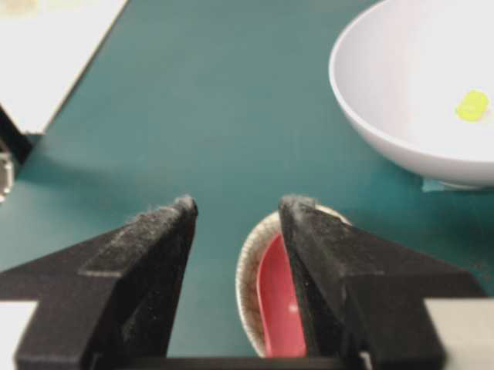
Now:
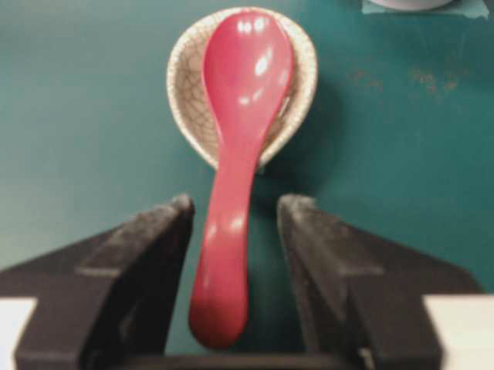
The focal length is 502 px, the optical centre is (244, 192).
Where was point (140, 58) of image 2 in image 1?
[224, 234]
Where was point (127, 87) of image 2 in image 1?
[211, 263]
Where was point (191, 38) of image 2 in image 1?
[259, 234]
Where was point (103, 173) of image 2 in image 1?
[186, 347]
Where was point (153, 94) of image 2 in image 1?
[231, 271]
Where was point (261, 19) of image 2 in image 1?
hidden
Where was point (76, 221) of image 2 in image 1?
out of view
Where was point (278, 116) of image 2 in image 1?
hidden
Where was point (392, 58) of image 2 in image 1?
[447, 239]
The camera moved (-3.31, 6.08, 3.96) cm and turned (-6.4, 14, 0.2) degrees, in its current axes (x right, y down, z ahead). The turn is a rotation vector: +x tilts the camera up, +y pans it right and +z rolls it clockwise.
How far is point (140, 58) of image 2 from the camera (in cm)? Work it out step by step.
Same point in image 1: (224, 234)
Lens distortion: small
Corrected for the turn = (224, 234) rotated by (6.4, -14, -0.2) degrees = (98, 178)
Parallax in y = 178 - 58 = 120 px
Pixels from centre = 178 - 192 = -14 px
Depth = (focal length * move down - pixels from centre * move ahead) / parallax = (502 * 6.08 - (-14) * 3.96) / 120 = (3052.16 - (-55.44)) / 120 = 3107.6 / 120 = 25.9 cm
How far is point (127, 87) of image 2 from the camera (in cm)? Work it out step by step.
Same point in image 1: (211, 263)
Lens distortion: small
Corrected for the turn = (211, 263) rotated by (6.4, -14, -0.2) degrees = (84, 209)
Parallax in y = 209 - 87 = 122 px
Pixels from centre = 209 - 192 = 17 px
Depth = (focal length * move down - pixels from centre * move ahead) / parallax = (502 * 6.08 - 17 * 3.96) / 122 = (3052.16 - 67.32) / 122 = 2984.84 / 122 = 24.5 cm
